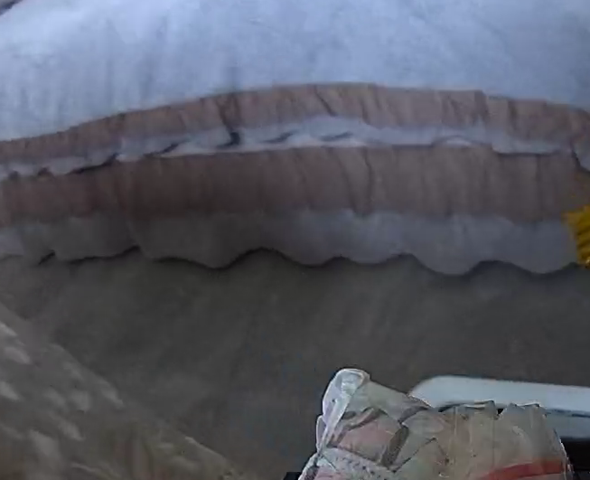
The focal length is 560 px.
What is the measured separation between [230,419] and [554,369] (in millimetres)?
432

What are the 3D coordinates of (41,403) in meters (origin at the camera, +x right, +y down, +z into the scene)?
(-0.100, 0.055, 0.192)

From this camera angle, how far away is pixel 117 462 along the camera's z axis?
0.223 metres

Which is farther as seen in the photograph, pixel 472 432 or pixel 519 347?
pixel 519 347

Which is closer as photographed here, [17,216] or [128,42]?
[128,42]

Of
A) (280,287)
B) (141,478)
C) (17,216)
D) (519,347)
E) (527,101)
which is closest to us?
(141,478)

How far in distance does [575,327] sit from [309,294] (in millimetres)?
396

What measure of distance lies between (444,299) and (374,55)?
366mm

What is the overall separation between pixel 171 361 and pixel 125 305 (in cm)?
17.8

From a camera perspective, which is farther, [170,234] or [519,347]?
[170,234]

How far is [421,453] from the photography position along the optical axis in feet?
0.291

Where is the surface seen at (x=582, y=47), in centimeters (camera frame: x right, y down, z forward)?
(28.2, -21.6, 50.5)

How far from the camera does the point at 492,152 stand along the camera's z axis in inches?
24.85

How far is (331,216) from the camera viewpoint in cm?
79.8

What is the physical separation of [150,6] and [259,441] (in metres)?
0.578

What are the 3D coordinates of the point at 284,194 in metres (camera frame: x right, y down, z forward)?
(-0.017, -0.065, 0.798)

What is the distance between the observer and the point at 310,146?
72.5cm

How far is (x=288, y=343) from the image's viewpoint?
2.580ft

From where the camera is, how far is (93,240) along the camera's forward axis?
1.010 m

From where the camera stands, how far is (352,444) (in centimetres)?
9.5

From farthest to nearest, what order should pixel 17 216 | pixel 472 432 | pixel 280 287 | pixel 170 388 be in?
pixel 17 216 > pixel 280 287 > pixel 170 388 > pixel 472 432

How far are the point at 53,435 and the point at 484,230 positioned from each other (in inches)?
25.25

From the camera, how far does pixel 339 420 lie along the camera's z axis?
103 mm
